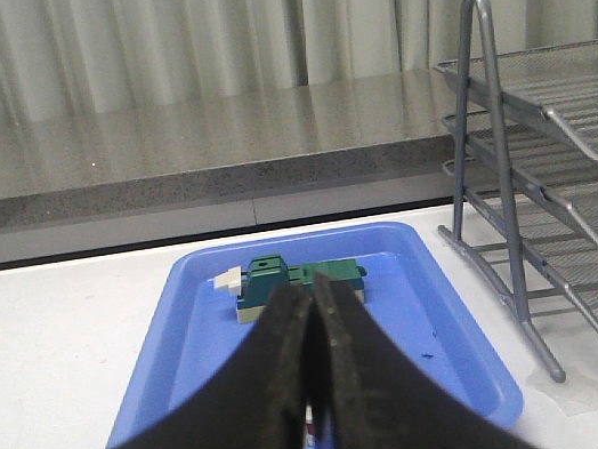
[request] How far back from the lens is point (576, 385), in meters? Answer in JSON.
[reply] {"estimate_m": 0.402}
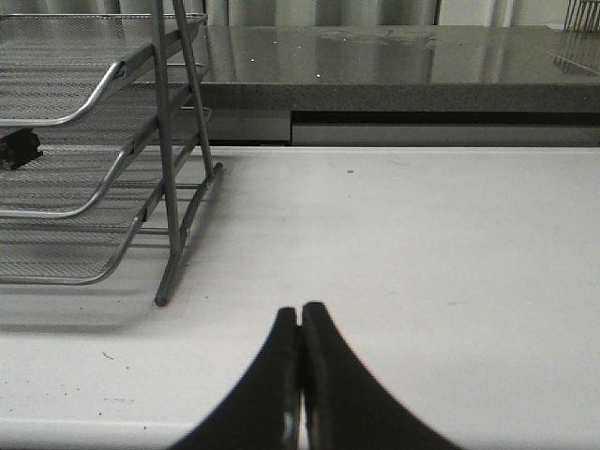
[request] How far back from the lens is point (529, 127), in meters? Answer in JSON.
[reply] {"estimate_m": 0.670}
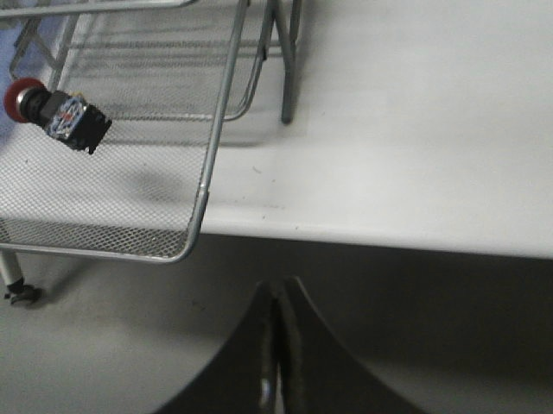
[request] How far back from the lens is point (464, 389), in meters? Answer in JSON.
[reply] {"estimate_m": 0.919}
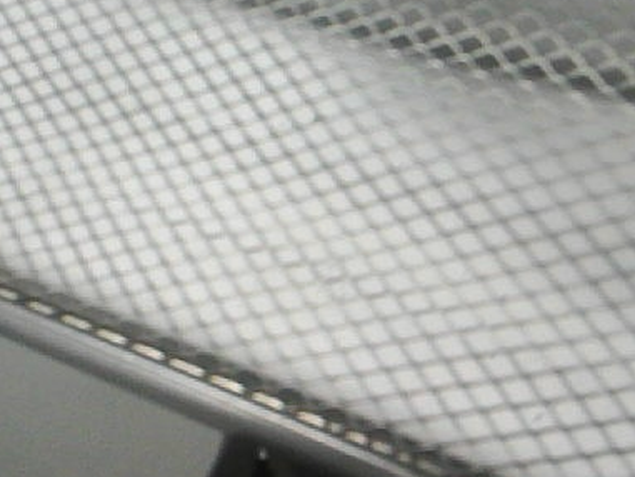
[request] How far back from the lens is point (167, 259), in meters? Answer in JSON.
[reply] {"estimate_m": 0.178}
